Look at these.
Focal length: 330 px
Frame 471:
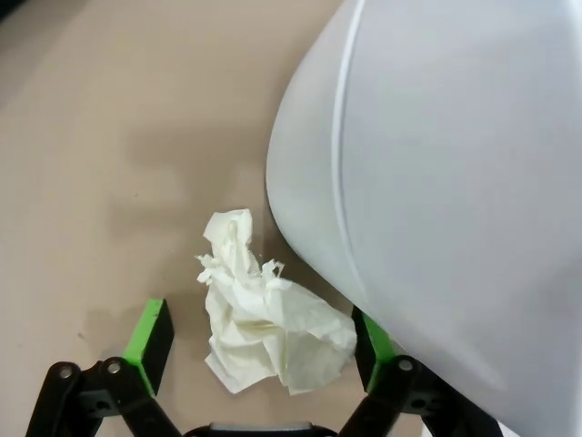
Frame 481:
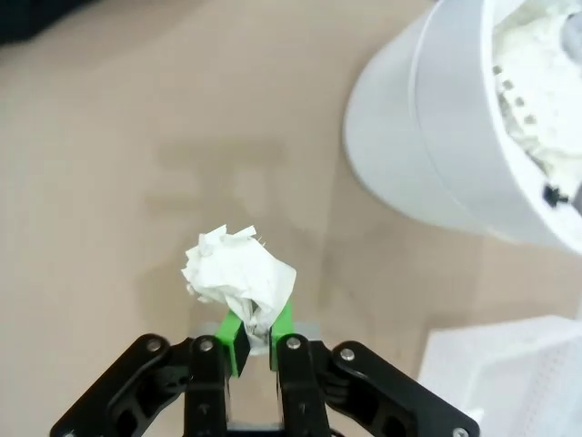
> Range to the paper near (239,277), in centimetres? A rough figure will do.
Roughly 12 centimeters.
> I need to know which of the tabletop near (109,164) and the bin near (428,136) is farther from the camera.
The more distant is the tabletop.
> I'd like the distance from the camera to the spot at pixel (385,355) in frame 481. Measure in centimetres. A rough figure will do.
Its depth is about 24 centimeters.
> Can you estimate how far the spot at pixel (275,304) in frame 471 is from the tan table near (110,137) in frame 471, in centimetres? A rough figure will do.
Estimated: 10 centimeters.
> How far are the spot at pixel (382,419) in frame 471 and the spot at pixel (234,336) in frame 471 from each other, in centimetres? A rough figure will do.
Roughly 6 centimeters in a straight line.
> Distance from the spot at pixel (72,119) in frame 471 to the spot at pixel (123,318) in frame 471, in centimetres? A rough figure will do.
It comes to 9 centimeters.
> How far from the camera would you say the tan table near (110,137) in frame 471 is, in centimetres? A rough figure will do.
12 centimeters.
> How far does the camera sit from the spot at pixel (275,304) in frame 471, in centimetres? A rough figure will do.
About 11 centimeters.
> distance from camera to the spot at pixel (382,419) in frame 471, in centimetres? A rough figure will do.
It's 7 centimeters away.
